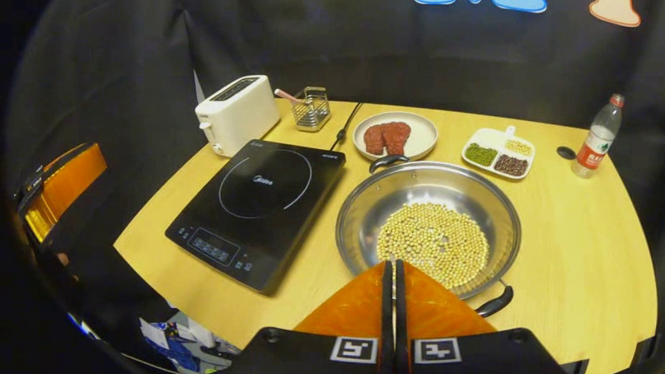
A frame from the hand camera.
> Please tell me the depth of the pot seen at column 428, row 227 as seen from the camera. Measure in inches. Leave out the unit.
16.9
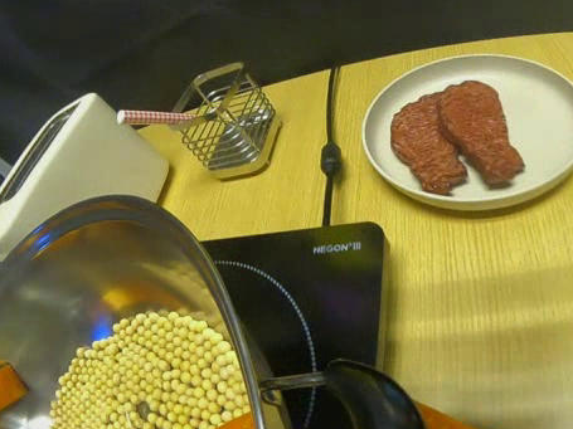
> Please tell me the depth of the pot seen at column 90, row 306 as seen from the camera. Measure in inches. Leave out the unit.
8.8
